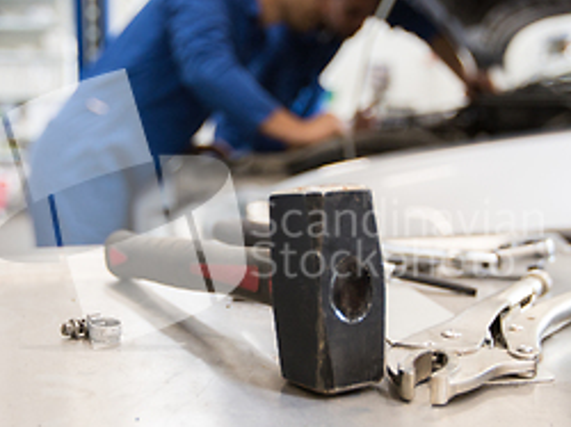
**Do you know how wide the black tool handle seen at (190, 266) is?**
0.033 m

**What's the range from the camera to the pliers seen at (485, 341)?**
0.456 m

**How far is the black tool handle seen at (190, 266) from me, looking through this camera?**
0.568 m

